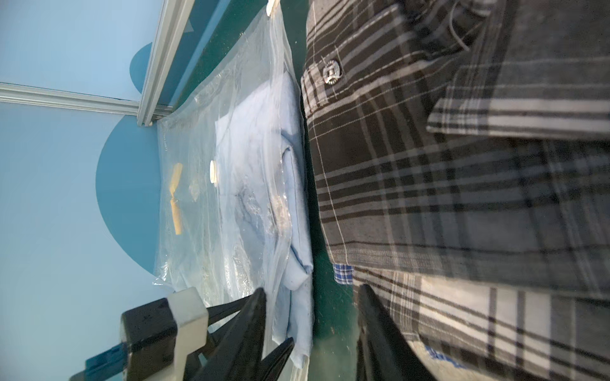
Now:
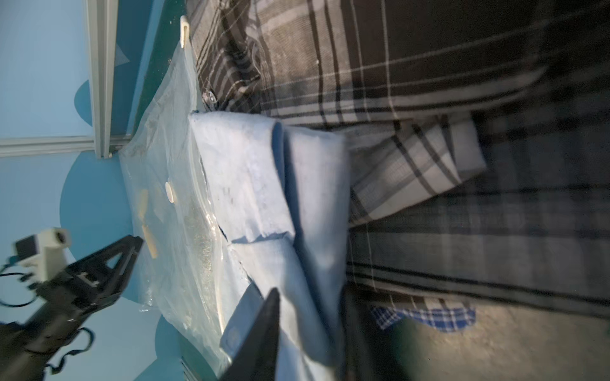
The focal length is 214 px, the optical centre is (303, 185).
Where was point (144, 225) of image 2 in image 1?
[173, 200]
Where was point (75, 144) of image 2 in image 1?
[120, 107]
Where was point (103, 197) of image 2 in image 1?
[137, 164]
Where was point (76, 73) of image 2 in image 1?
[138, 35]
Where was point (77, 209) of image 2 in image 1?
[112, 171]
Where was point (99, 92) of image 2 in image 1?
[158, 58]
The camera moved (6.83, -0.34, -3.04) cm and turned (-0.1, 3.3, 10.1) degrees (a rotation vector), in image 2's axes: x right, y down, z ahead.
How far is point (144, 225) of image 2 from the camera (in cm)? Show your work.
Match in image 1: (173, 200)
Lens distortion: small
Without the rotation = (173, 200) rotated by (0.1, -3.3, -10.1) degrees = (160, 225)
Shift in x = 160 - 144 = 16 px
Pixels from centre = 160 - 303 = -143 px
Depth = (focal length * move right - pixels from centre * move ahead) / shift = (214 * 6.83 - (-143) * (-3.04)) / 16 = (1461.62 - 434.72) / 16 = 1026.9 / 16 = 64.2 cm
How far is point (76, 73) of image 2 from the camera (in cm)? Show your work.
Match in image 1: (138, 35)
Lens distortion: small, but non-square pixels can throw off triangulation
Depth: about 44.5 cm
